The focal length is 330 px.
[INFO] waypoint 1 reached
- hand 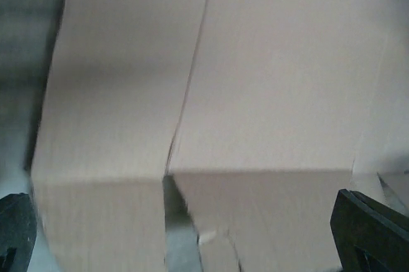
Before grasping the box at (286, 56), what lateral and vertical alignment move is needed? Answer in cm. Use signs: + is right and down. 6.0, -1.2
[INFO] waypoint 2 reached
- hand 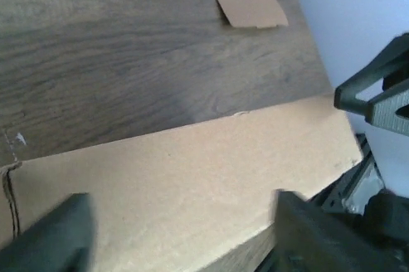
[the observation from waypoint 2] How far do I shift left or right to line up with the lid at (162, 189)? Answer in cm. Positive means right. -0.9
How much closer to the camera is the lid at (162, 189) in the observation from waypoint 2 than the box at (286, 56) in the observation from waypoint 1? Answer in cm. 5.1
